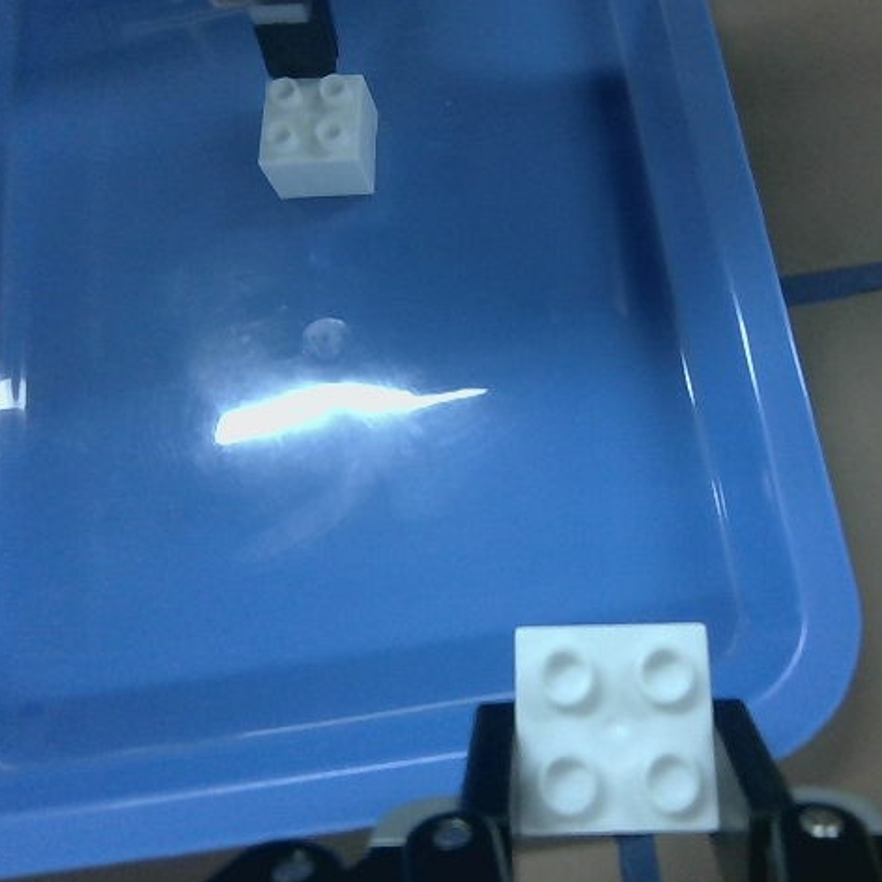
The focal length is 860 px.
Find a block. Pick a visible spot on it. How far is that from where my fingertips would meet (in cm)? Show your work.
Where the fingertips would meet: at (611, 761), depth ~ 16.0 cm
Block: at (613, 752), depth ~ 13.4 cm
Ahead = object depth - fingertip depth = 13.4 - 16.0 = -2.6 cm
Right of the fingertips ~ -0.1 cm
Down from the fingertips ~ -1.1 cm
Total distance = sqrt(ahead**2 + right**2 + down**2) = sqrt((-2.6)**2 + (-0.1)**2 + (-1.1)**2) = 2.8 cm
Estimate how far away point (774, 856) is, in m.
0.106
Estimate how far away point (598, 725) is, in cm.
13.6
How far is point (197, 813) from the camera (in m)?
0.205
